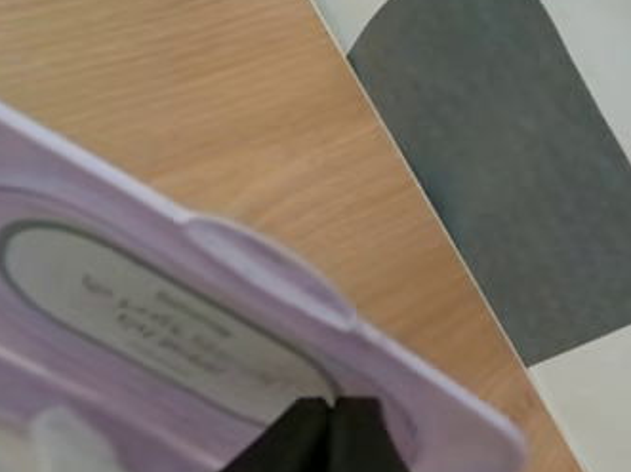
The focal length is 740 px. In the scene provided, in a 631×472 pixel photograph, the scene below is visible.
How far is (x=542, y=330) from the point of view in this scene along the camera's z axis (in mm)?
285

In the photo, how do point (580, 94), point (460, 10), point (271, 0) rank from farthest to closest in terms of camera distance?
point (271, 0) → point (460, 10) → point (580, 94)

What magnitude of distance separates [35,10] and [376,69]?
0.420 feet

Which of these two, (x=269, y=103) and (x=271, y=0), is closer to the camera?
(x=269, y=103)

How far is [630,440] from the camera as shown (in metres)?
0.27

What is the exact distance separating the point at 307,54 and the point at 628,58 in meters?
0.13

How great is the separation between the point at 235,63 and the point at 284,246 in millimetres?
76

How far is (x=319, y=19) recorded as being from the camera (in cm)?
32.0

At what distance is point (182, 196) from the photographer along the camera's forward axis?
0.859ft

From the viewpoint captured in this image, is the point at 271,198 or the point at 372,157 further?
the point at 372,157

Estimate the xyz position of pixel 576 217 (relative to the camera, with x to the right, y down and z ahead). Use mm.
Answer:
(96, -7, 260)

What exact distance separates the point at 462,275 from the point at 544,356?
0.05 m

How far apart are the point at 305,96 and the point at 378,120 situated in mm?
33

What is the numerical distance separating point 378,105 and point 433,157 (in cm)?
3.4

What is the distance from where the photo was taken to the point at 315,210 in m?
0.28

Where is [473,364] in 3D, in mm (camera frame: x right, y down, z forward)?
(62, 51, 286)

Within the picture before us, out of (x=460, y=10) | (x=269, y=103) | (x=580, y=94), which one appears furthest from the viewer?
(x=269, y=103)

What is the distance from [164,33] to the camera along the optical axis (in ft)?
0.93

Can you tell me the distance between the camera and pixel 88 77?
26.4cm

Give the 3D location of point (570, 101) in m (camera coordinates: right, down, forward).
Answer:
(0.089, -0.047, 0.248)

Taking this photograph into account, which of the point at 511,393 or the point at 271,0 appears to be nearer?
the point at 511,393

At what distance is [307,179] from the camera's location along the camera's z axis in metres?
0.29

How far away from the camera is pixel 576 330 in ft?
0.90
